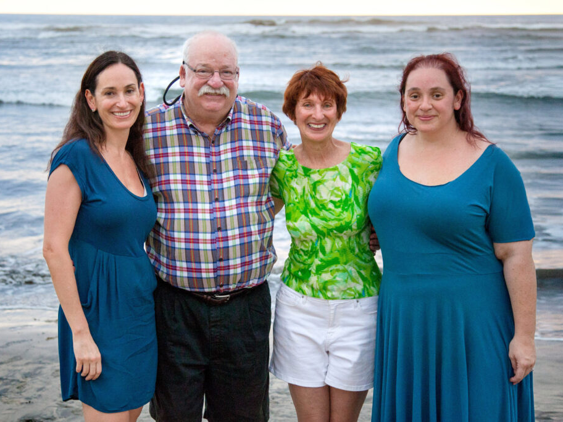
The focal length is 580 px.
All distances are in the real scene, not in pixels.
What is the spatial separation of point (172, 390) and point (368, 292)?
3.42 ft

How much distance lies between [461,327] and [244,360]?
1.05 metres

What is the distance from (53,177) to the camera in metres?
2.25

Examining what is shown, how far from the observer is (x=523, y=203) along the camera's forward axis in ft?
7.58

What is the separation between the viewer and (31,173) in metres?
11.0

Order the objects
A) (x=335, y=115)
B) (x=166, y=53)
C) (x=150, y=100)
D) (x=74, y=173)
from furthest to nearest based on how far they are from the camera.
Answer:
1. (x=166, y=53)
2. (x=150, y=100)
3. (x=335, y=115)
4. (x=74, y=173)

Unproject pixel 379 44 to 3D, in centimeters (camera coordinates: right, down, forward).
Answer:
(355, -600, 2102)

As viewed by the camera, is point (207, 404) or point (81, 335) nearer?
point (81, 335)

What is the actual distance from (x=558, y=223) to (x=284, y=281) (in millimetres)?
6823

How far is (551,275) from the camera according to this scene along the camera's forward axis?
21.7 ft

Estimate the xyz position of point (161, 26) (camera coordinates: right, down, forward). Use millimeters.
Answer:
(-4784, -7343, 23250)

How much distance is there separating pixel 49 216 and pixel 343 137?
39.5ft

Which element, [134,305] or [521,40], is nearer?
[134,305]

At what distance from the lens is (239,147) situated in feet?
9.24

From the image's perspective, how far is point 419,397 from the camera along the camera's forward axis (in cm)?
248

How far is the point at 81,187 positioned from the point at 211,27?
76.2ft

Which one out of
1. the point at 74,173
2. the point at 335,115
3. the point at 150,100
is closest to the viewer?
the point at 74,173

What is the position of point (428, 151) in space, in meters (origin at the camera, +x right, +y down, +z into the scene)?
(0.63, -0.26, 2.51)

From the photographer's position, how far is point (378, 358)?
2.62m

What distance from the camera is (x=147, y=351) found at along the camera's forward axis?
2.55 meters

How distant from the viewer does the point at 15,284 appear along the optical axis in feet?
21.1

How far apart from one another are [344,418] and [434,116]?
4.74 feet
